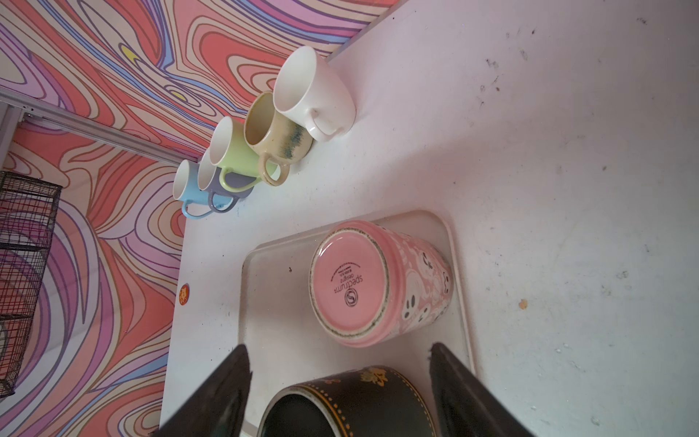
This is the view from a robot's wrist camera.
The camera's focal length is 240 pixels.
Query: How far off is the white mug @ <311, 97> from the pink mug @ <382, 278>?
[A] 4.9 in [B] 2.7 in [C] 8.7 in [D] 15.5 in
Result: C
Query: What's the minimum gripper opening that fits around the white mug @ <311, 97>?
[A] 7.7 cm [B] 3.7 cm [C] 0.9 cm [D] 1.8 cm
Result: A
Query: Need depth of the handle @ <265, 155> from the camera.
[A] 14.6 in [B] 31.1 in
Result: A
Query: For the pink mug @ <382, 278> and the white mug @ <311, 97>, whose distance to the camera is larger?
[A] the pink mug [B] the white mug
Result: B
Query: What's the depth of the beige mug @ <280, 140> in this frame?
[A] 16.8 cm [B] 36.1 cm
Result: B
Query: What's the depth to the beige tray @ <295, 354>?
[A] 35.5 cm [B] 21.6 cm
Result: A
